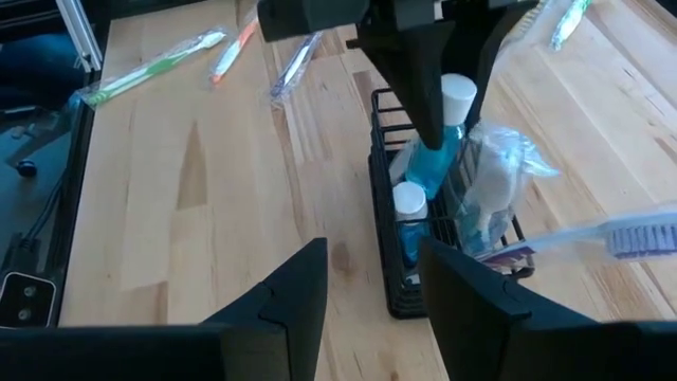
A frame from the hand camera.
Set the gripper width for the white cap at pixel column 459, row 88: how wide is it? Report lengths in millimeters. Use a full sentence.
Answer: For the white cap at pixel column 459, row 88, the width is 16 millimeters.
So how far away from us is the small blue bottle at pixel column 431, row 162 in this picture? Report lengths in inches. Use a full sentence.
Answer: The depth of the small blue bottle at pixel column 431, row 162 is 8.4 inches.
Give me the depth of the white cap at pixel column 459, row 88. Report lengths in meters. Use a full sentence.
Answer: Looking through the camera, the white cap at pixel column 459, row 88 is about 0.187 meters away.
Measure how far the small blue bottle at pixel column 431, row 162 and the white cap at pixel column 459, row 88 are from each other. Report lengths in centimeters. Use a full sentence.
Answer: The straight-line distance between the small blue bottle at pixel column 431, row 162 and the white cap at pixel column 459, row 88 is 4.8 centimeters.
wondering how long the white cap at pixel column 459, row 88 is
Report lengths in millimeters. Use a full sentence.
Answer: The actual length of the white cap at pixel column 459, row 88 is close to 28 millimeters.
